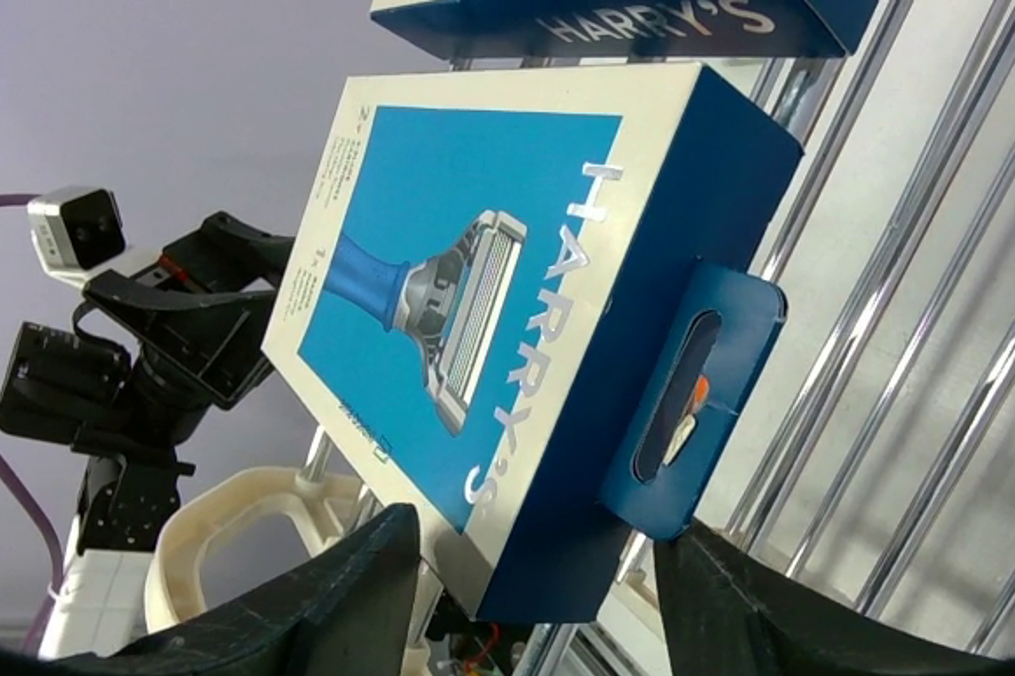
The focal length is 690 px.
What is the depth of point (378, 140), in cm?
22.1
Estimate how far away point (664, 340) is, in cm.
13.0
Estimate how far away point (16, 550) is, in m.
0.74
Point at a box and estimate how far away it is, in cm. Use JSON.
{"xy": [511, 232], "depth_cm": 15.0}
